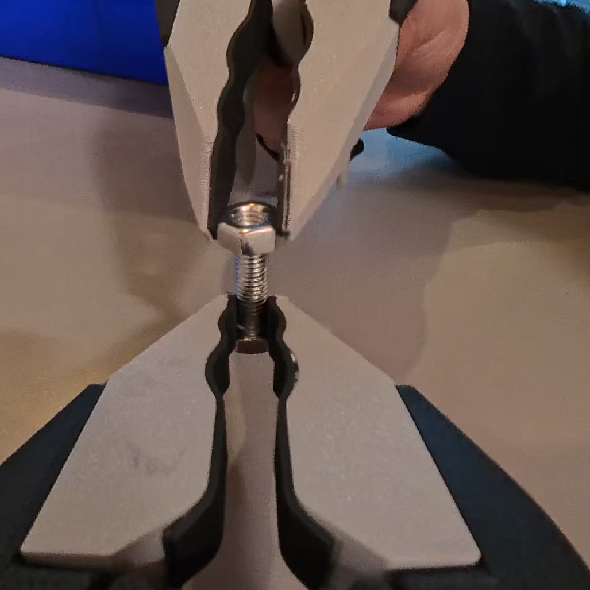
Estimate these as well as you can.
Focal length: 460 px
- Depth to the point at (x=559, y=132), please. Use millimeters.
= 295
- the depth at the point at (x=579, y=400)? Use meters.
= 0.228
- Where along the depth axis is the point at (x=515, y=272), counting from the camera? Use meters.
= 0.281
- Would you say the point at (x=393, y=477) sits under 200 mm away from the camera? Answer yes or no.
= yes
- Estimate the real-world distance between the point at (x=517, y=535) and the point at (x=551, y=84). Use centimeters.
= 28.3
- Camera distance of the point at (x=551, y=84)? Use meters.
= 0.283
